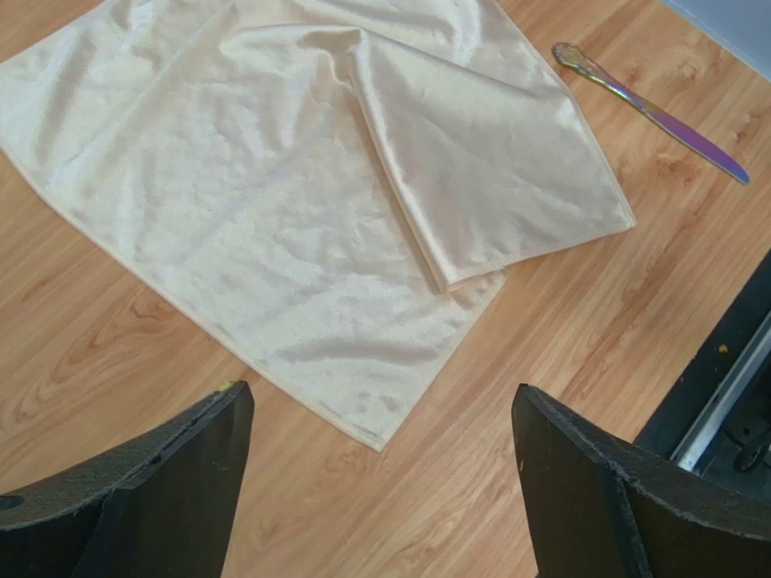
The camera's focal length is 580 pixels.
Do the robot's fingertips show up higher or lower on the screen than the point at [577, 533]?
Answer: In the image, the robot's fingertips appear higher than the point at [577, 533].
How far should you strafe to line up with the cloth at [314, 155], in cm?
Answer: The lateral offset of the cloth at [314, 155] from the gripper fingertips is 6 centimetres left.
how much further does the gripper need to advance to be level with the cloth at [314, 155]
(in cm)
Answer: Depth-wise, along the approach, the cloth at [314, 155] lies in front of the fingers by 37 centimetres.
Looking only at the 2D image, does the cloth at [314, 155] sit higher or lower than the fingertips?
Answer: The cloth at [314, 155] is higher in the 2D image.
